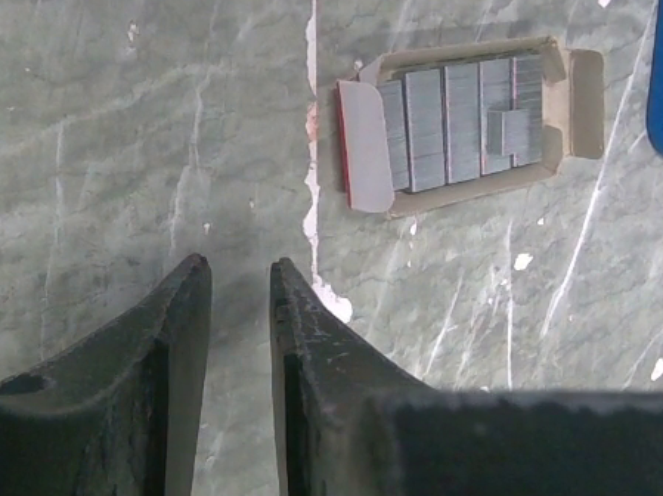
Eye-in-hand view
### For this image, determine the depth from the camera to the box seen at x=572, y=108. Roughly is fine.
I'd estimate 0.20 m.

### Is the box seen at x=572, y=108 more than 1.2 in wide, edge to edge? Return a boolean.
true

